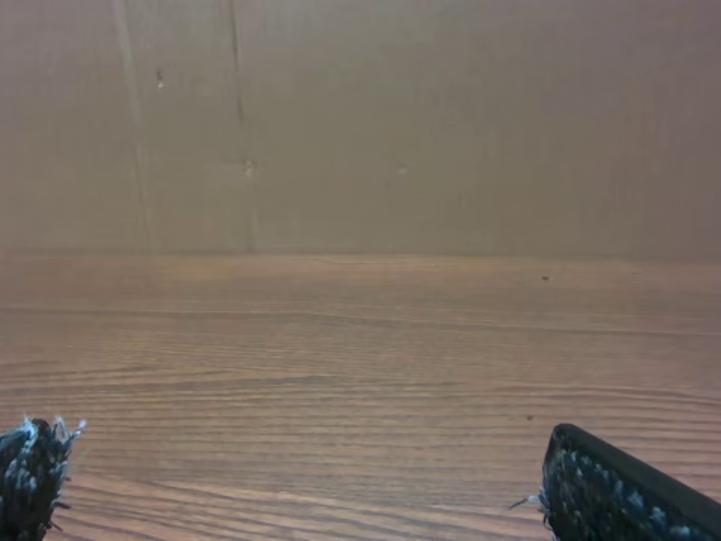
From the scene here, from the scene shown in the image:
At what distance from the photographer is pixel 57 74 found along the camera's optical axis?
566 millimetres

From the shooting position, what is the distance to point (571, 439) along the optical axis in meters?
0.093

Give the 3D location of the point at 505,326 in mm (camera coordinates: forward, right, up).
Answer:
(488, 139, -55)

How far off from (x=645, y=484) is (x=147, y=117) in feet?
2.087

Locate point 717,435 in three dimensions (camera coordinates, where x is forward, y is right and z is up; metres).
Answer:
(0.363, 0.245, -0.114)

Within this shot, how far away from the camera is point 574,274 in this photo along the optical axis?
0.593 m

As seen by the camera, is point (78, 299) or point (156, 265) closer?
point (78, 299)

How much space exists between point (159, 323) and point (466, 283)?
1.119 feet

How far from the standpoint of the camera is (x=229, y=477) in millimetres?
316

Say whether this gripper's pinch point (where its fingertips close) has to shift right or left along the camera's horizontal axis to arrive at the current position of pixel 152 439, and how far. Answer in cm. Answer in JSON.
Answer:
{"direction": "left", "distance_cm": 14.2}

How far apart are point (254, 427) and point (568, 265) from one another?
1.439ft

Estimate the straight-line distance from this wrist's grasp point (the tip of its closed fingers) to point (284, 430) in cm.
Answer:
27.9

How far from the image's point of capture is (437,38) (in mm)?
542

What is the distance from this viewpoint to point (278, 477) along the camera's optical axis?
0.318m

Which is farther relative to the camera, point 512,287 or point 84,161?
point 84,161

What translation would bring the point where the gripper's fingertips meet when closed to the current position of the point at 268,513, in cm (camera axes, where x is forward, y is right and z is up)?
(19.8, -4.6, -11.4)

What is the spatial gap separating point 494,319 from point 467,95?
25.5 centimetres

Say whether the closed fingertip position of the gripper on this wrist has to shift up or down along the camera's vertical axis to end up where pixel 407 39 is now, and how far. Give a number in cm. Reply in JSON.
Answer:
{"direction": "up", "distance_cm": 28.9}

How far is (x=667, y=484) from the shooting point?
0.245 ft

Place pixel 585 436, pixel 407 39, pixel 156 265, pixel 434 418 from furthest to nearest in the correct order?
pixel 156 265 > pixel 407 39 > pixel 434 418 > pixel 585 436

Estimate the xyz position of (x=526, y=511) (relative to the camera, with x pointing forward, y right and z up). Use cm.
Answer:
(30.1, 9.8, -14.4)

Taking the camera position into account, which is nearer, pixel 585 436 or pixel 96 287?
pixel 585 436

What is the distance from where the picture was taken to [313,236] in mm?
641

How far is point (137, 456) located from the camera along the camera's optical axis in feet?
1.080

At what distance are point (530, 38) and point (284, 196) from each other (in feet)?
1.079

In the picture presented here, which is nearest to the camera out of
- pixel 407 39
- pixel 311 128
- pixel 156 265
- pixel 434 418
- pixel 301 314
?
pixel 434 418

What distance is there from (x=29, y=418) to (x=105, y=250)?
1.153 feet
